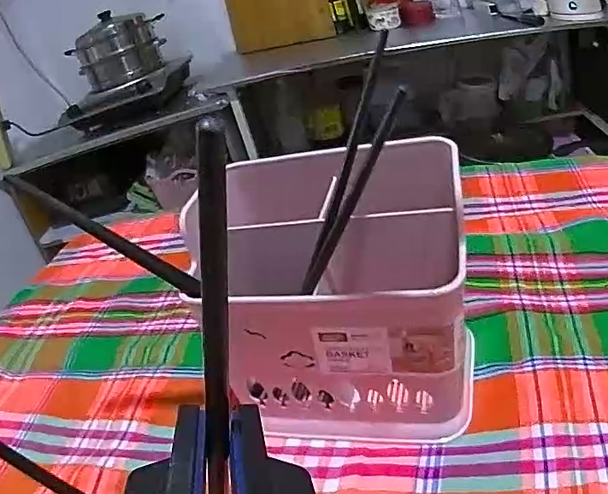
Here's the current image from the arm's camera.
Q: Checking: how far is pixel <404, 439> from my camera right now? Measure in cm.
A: 28.6 cm
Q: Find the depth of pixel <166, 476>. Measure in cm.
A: 8.7 cm
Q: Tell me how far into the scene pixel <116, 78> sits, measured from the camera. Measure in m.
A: 1.365 m
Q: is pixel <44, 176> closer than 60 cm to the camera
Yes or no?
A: no
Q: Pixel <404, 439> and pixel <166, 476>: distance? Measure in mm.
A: 226 mm
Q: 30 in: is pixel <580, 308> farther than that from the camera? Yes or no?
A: no
